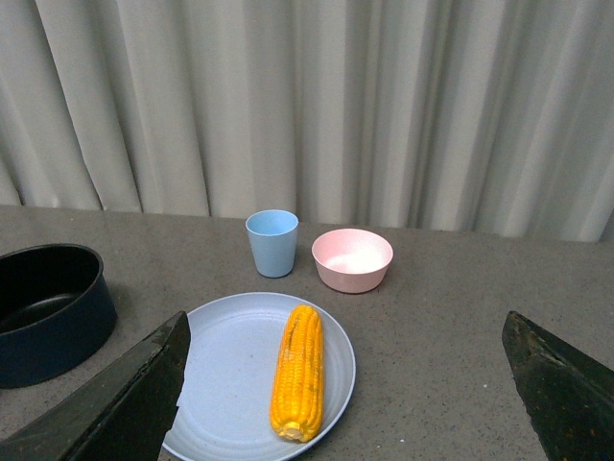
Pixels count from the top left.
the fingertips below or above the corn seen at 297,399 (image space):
above
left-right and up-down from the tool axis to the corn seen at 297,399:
1.7 cm left; 23.0 cm down
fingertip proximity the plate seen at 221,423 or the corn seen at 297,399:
the corn
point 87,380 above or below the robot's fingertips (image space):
below
